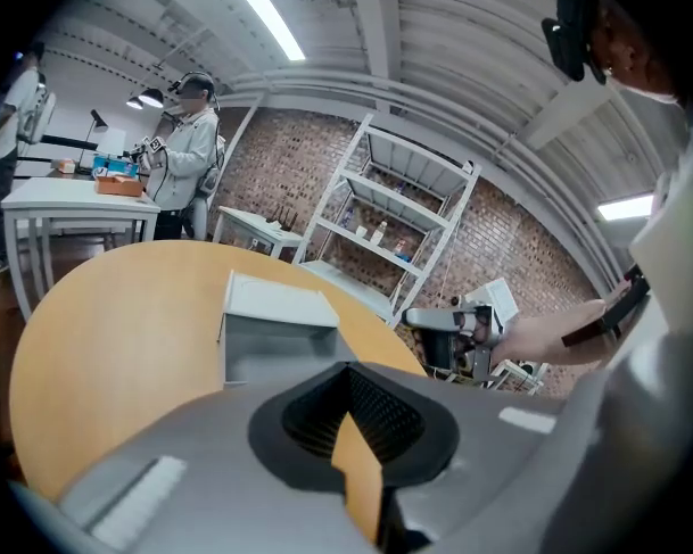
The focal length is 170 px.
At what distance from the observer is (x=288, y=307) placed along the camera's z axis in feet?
1.187

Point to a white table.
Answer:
(67, 201)

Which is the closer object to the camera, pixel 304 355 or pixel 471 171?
pixel 304 355

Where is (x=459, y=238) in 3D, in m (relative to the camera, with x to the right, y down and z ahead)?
(1.316, -0.456, 1.782)

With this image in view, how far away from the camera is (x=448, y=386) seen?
6.8 cm

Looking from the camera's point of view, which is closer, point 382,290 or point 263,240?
point 263,240

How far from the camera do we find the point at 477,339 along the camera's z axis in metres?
0.203

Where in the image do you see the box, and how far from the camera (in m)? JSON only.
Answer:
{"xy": [278, 327], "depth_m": 0.349}

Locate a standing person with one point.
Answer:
(188, 150)

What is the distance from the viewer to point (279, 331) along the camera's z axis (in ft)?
1.182

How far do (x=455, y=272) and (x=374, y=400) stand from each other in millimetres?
2175

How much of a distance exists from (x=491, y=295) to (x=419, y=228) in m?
1.790

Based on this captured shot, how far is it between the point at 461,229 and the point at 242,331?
7.330 feet

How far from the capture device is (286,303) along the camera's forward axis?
1.223 feet

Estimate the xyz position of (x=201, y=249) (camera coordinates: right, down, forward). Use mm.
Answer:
(-538, -104, 524)

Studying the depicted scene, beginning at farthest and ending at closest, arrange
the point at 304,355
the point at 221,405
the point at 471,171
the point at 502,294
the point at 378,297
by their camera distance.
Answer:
the point at 378,297, the point at 471,171, the point at 304,355, the point at 502,294, the point at 221,405

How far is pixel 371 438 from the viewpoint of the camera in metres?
0.078

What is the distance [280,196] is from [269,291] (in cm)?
230.5

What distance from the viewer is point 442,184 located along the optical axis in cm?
146.3

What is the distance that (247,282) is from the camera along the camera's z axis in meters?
0.359
